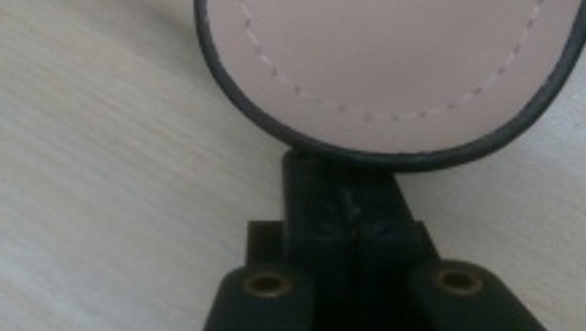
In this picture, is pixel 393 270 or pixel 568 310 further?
pixel 568 310

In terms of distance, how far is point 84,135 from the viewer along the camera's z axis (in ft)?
0.44

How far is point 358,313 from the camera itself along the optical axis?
0.08m

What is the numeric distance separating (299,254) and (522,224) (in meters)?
0.07

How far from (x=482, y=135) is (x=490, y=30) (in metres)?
0.01

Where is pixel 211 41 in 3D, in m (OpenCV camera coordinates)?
(-0.012, -0.018, 0.086)

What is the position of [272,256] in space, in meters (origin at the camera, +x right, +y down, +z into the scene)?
(-0.003, 0.013, 0.086)

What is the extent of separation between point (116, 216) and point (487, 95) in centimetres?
8.9

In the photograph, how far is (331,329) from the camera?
8.1 centimetres

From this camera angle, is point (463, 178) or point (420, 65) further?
point (463, 178)

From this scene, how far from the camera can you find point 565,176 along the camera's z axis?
0.411 ft

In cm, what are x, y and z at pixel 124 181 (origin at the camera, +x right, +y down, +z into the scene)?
(-3.9, 0.4, 13.4)

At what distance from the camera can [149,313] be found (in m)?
0.14

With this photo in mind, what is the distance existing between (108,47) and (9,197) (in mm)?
43

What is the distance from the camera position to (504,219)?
0.416 ft

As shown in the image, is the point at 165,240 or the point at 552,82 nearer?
the point at 552,82

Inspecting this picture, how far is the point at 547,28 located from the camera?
0.253 feet

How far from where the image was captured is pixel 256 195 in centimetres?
13.2

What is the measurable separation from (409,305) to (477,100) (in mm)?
29

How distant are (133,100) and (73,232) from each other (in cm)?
3.4

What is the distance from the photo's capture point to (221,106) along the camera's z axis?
132 mm
